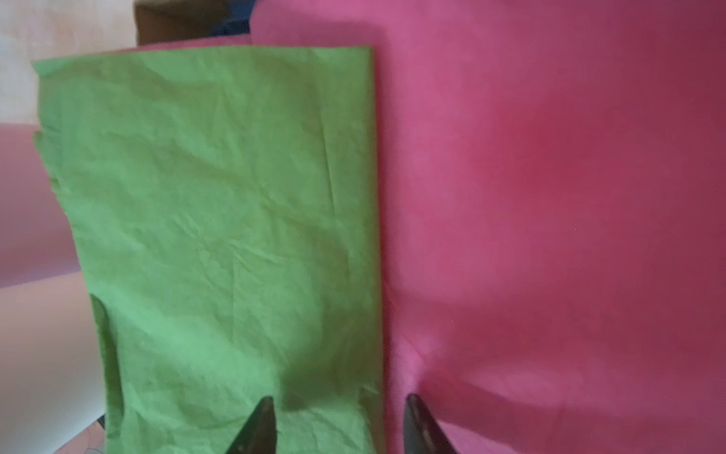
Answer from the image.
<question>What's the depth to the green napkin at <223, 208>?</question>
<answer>8.4 centimetres</answer>
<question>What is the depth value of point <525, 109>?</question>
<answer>7.0 centimetres</answer>
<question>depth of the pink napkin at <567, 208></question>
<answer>7.1 centimetres</answer>
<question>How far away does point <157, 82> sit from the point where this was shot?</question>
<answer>7.9 centimetres</answer>
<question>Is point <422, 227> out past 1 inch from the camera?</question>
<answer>yes</answer>
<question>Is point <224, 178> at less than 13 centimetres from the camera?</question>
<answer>yes</answer>
